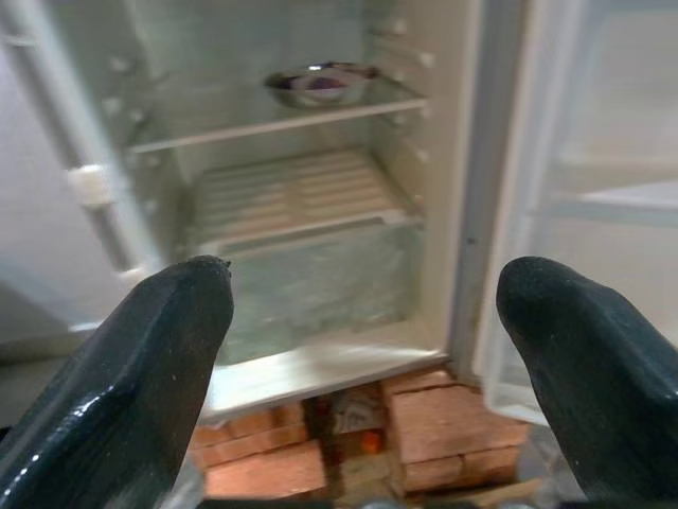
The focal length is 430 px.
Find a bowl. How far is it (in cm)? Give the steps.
Pixel: (331, 84)
Endpoints: (270, 91), (371, 79)
Span in pixels = sqrt((371 - 270)^2 + (91 - 79)^2) = 102 px
Physical span ≈ 13.9 cm
Depth = focal length * physical span / span in pixels = 430 * 13.9 / 102 = 58.6 cm
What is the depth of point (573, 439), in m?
0.08
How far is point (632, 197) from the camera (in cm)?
39.3
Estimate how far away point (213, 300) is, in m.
0.09
